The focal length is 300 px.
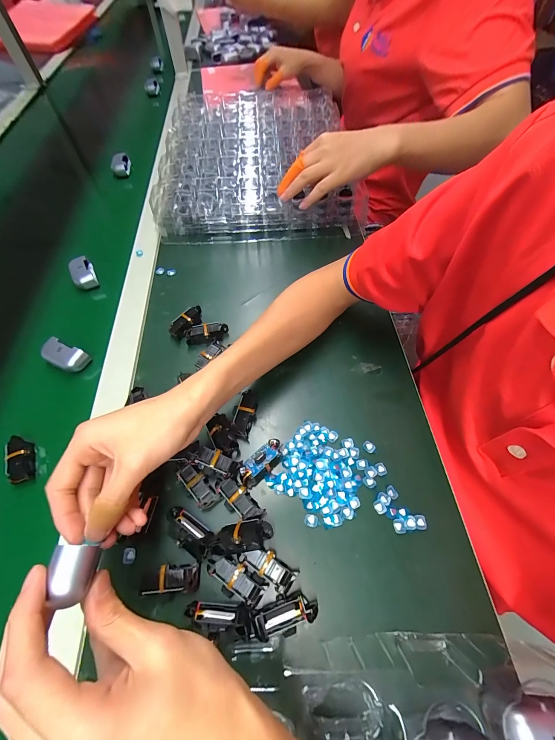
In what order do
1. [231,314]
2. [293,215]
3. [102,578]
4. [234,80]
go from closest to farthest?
[102,578], [231,314], [293,215], [234,80]

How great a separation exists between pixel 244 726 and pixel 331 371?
0.986 ft

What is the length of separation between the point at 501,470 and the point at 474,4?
634mm

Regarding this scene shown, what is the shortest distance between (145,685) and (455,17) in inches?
32.01

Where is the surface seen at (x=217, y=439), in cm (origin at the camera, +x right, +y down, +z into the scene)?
(-6.3, 7.3, 31.1)

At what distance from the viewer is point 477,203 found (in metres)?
0.22

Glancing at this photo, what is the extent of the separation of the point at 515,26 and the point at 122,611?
2.574 feet

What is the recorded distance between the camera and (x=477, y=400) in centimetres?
25.8

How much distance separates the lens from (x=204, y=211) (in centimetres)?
47.4

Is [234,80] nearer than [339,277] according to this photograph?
No

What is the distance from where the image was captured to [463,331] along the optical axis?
27.4 centimetres

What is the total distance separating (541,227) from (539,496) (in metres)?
0.19

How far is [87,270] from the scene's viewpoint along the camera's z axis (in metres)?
0.45

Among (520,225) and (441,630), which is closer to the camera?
(520,225)

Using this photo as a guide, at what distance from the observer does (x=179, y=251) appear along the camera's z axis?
49.7 centimetres

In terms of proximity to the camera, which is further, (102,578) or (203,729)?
(102,578)

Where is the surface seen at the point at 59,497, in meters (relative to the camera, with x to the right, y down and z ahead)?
(-0.158, 0.093, 0.215)

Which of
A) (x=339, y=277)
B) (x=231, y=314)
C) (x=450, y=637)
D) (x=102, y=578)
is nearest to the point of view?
(x=102, y=578)

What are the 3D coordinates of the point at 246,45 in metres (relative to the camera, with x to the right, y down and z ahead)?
(-0.104, -1.072, 0.978)

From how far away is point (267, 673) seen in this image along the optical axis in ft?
0.77

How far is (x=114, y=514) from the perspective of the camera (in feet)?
0.70

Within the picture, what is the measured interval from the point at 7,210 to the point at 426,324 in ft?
3.95

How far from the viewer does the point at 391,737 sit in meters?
0.21
